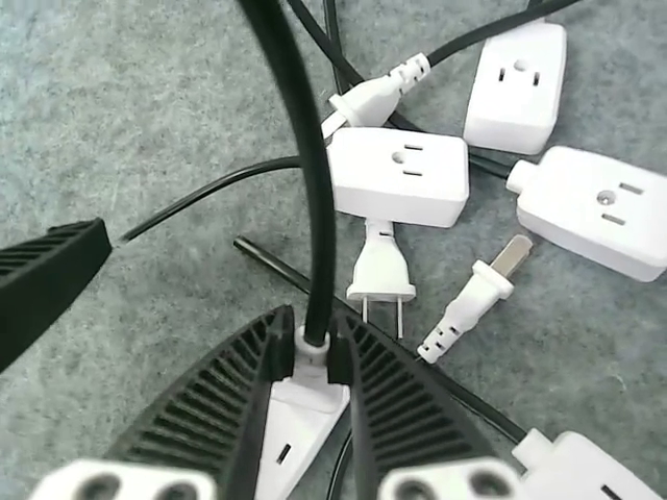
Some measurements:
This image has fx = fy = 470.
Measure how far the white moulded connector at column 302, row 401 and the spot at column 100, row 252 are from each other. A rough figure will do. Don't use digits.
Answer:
eight centimetres
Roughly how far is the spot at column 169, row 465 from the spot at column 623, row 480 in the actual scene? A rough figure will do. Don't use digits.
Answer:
thirteen centimetres
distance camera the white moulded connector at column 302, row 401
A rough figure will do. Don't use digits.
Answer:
fifteen centimetres
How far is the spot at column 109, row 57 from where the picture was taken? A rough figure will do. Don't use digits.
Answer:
twenty-three centimetres
